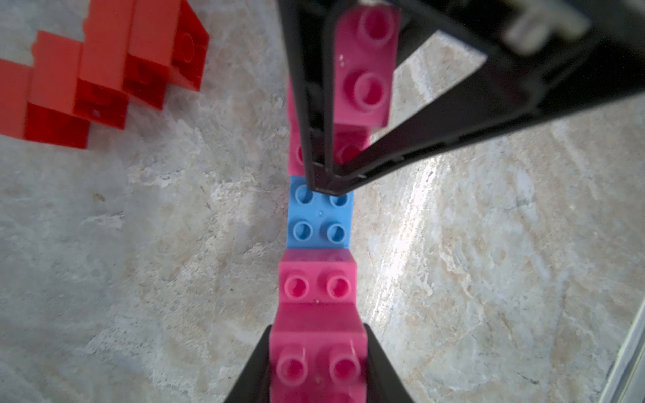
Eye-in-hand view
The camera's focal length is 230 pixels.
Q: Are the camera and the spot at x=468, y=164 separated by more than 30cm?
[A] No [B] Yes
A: A
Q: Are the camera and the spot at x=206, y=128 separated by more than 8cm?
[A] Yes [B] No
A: A
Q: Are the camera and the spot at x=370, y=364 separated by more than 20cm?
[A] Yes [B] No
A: B
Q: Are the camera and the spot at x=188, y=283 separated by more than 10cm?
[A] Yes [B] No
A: A
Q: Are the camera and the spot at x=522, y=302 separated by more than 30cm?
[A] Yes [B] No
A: B
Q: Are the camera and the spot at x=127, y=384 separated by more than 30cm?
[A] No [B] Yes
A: A
